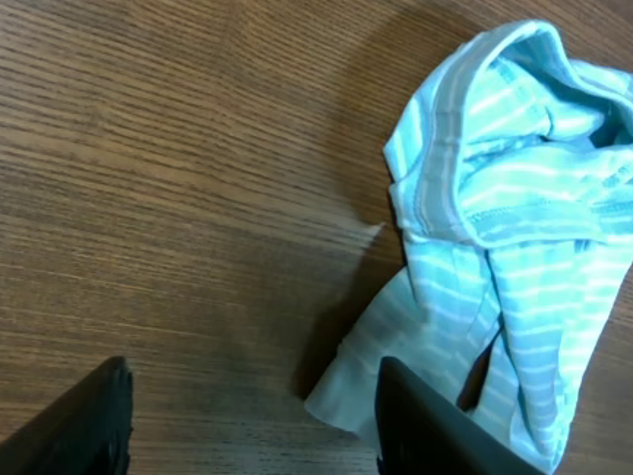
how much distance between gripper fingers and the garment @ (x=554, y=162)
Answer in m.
0.187
